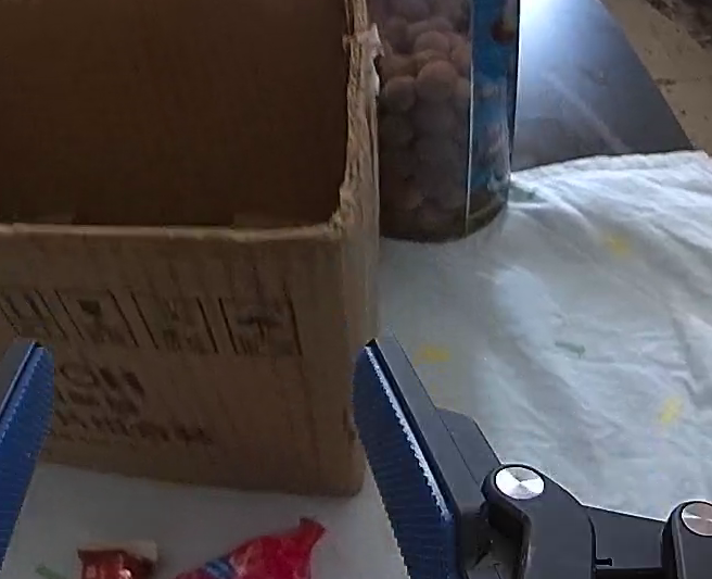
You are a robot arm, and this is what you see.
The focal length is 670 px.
(1) Where along the depth axis is the spot at pixel column 124, row 486, counting from the camera? Tell me briefly.
Solution: The spot at pixel column 124, row 486 sits about 10.0in away.
(2) Which is closest to the camera between the spot at pixel column 358, row 15 and the spot at pixel column 187, row 7? Tell me briefly.
Solution: The spot at pixel column 358, row 15 is nearer the lens.
(3) If I'm looking through this camera, how far away is the spot at pixel column 510, row 575? Tell me briefly.
Solution: Somewhere near 2.9in.
(4) Less than 5in between the lens and the spot at pixel column 343, row 468?
Solution: No
